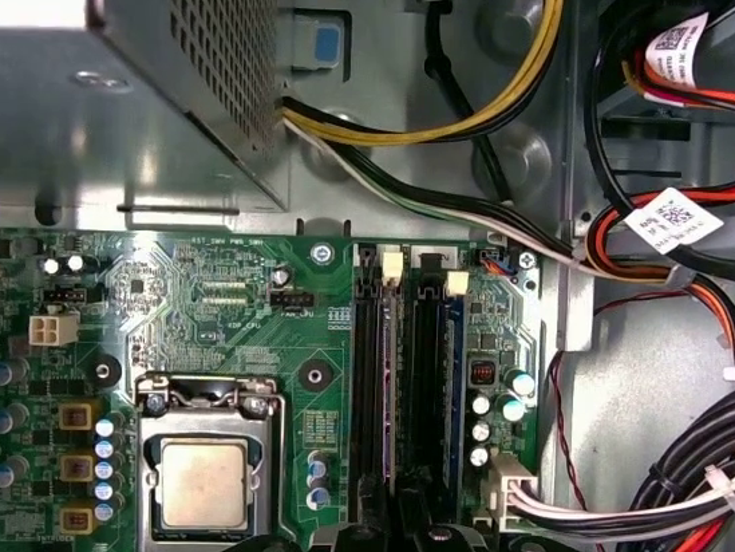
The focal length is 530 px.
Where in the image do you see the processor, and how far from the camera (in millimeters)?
(204, 481), 183 millimeters

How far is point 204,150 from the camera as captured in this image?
0.094m

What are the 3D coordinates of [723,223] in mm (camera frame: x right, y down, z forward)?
(74, -11, 111)

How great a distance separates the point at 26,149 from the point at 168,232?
9.1cm

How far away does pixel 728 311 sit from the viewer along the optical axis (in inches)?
6.42

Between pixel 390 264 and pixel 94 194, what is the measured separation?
3.78 inches

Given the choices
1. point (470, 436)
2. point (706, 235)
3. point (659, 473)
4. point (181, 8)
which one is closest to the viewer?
point (181, 8)

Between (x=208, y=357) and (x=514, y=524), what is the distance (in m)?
0.118

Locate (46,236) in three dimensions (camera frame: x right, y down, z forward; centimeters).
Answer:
(-11.4, -1.4, 18.6)

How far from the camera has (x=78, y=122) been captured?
0.077m

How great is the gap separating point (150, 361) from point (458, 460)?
0.367 feet

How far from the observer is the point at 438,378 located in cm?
16.9

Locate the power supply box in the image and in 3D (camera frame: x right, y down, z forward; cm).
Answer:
[107,83], at (-3.0, -2.2, 6.0)

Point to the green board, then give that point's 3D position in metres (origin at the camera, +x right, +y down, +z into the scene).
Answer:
(221, 298), at (-0.052, 0.008, 0.189)

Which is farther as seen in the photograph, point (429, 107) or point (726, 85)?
point (429, 107)

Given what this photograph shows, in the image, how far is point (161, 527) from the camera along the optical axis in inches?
7.22

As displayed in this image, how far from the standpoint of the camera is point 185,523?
183 mm

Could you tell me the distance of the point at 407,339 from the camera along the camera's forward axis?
17.4 cm

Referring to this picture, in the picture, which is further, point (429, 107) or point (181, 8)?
point (429, 107)

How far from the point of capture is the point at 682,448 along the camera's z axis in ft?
0.489
